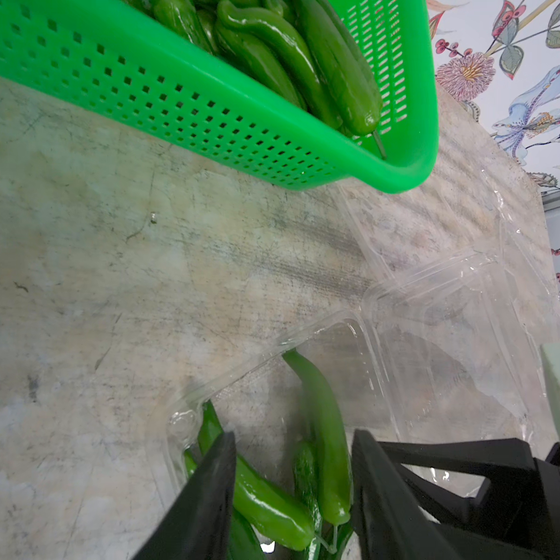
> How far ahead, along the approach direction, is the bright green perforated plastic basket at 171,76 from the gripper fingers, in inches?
2.6 inches
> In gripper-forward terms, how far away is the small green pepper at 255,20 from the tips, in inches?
6.0 inches
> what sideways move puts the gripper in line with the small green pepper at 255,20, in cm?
2.3 centimeters to the left
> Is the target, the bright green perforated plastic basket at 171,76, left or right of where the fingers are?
Left
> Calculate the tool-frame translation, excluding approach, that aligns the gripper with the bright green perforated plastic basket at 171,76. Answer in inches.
1.7 inches to the left and 3.8 inches up
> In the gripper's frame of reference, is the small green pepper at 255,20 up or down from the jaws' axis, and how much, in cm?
12.7 centimeters up
